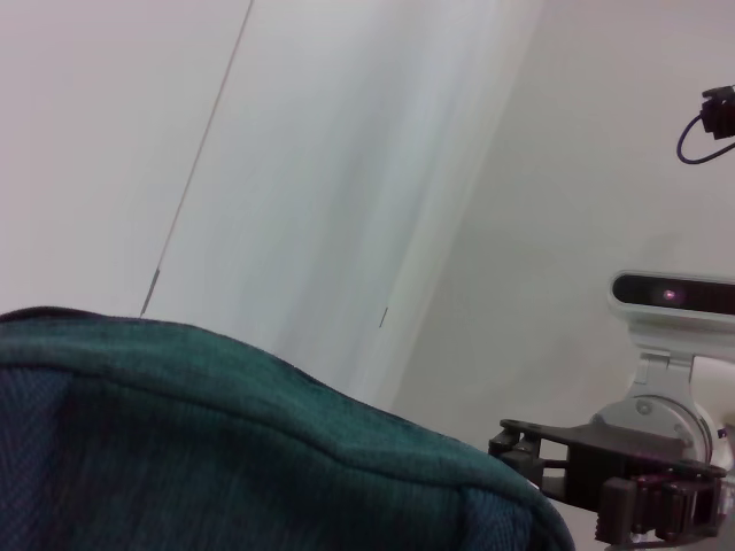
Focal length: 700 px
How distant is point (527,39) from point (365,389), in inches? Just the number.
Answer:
29.4
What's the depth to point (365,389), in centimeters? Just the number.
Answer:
122.0
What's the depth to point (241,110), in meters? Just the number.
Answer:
0.603
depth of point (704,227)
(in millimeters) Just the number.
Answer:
1359
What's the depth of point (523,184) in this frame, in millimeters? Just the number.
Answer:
1412
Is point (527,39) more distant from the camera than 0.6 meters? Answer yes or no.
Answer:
yes
